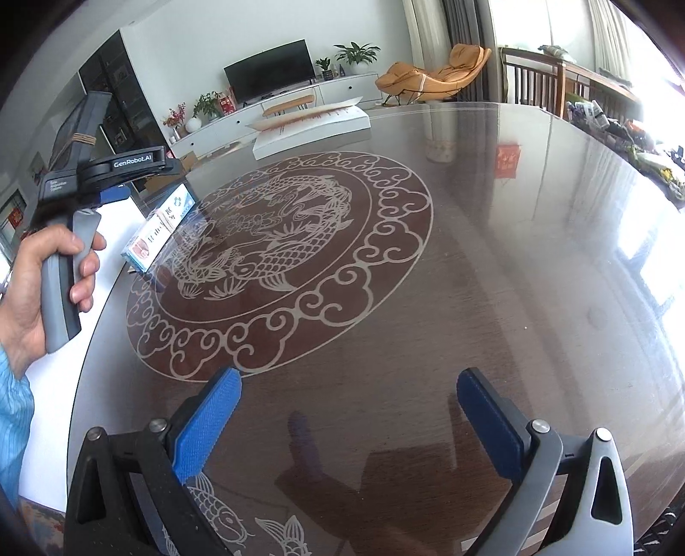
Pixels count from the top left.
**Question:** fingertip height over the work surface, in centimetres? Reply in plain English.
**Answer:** The tips are 2.0 centimeters up.

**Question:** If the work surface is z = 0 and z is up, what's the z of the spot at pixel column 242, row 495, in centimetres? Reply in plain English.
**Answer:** Its height is 0.0 centimeters.

